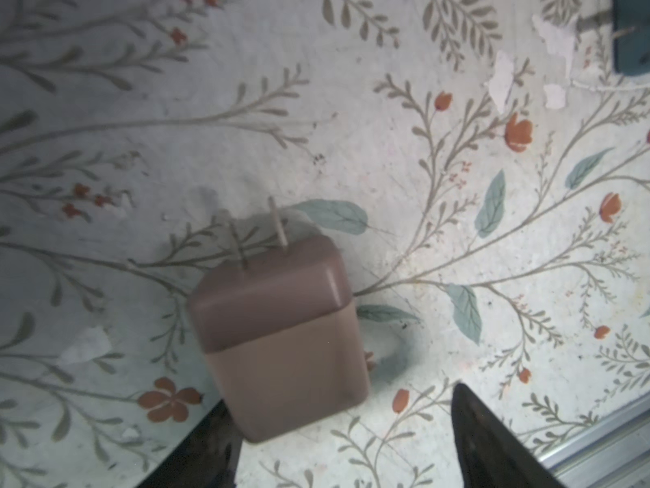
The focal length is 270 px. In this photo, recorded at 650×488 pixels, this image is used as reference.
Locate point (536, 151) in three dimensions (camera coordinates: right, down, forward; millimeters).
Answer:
(81, -33, 97)

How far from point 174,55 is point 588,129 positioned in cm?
14.5

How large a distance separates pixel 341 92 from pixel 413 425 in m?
0.127

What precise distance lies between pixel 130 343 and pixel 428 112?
12.1 centimetres

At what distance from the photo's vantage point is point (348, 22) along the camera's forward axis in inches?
3.22

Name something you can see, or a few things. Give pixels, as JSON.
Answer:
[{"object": "pinkish-brown plug", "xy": [279, 334]}]

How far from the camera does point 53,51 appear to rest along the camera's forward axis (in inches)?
3.00

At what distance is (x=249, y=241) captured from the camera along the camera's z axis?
9.2 centimetres

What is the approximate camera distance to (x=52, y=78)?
7.7cm

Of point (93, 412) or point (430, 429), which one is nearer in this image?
point (93, 412)

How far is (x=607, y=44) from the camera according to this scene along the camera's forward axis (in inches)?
3.61

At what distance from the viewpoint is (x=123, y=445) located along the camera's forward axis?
0.102 metres

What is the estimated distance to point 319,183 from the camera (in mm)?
91

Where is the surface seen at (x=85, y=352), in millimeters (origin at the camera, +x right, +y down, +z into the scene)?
(-75, 32, 94)

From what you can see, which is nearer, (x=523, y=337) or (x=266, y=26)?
(x=266, y=26)

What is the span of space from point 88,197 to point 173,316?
4.0cm

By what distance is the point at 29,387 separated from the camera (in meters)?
0.094

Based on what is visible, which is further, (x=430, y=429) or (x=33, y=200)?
(x=430, y=429)
